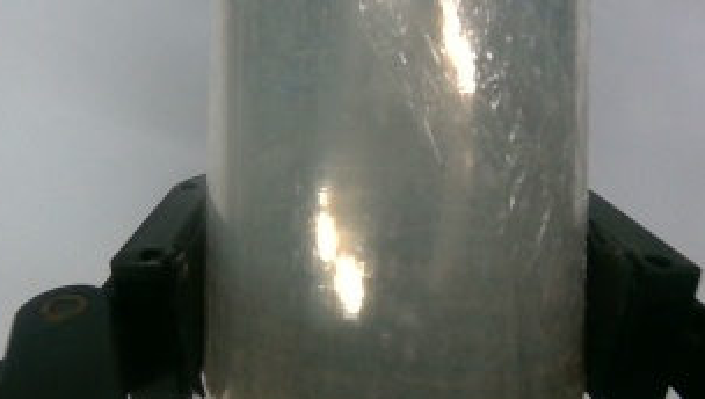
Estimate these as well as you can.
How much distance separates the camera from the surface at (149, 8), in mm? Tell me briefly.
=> Close to 181 mm.
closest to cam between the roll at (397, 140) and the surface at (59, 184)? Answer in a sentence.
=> That would be the roll at (397, 140).
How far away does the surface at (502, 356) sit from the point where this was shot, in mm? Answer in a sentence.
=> The surface at (502, 356) sits about 68 mm away.
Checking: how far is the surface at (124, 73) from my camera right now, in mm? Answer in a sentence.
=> It's roughly 180 mm from the lens.
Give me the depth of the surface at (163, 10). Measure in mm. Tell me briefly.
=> Around 181 mm.
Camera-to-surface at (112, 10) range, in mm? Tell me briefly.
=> Around 180 mm.
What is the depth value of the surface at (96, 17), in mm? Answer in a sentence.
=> Its depth is about 179 mm.
